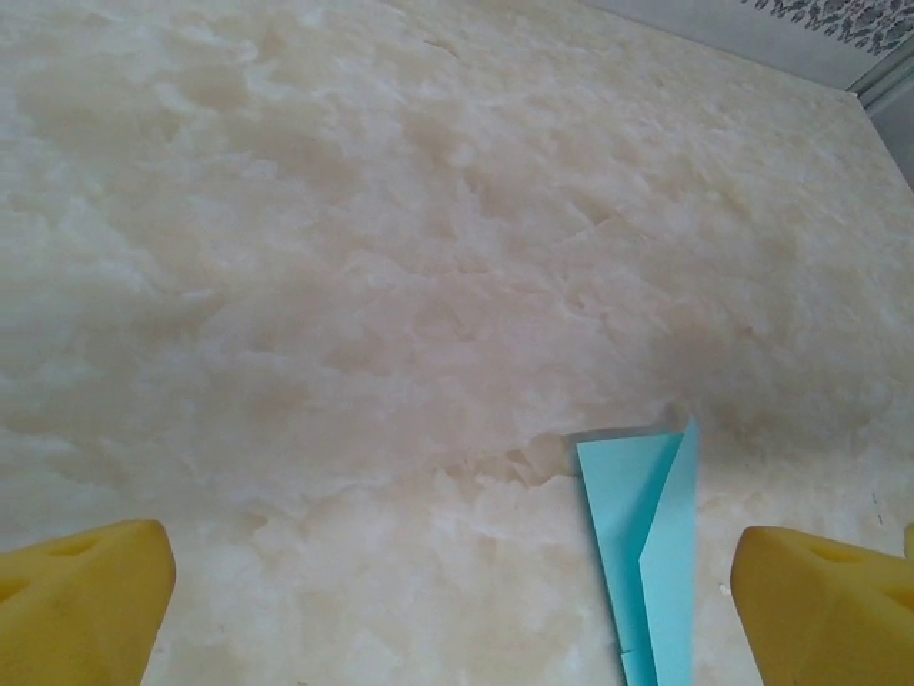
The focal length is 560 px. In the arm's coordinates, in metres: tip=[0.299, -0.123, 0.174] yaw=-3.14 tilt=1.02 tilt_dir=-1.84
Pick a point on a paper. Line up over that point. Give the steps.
Paper: at (643, 478)
Spot straight below the gripper: (285, 613)
Error right in the image ≈ 0.184 m
Error up in the image ≈ 0.075 m
Image right, in the arm's axes = (cos(yaw), sin(yaw)) = (cos(-3.14), sin(-3.14)) = (-1.000, -0.002)
Image up, in the arm's axes = (-sin(yaw), cos(yaw)) = (0.002, -1.000)
Move = error right × image right + error up × image up = 0.184 × (-1.000, -0.002) + 0.075 × (0.002, -1.000) = (-0.184, -0.075) m
Goal = tip + move = (0.299, -0.123) + (-0.184, -0.075) = (0.115, -0.198) m
Distance to move = √((-0.184)² + (-0.075)²) = 0.199 m
Already lined up (within 0.02 m)? 0.199 ≥ 0.02, so no
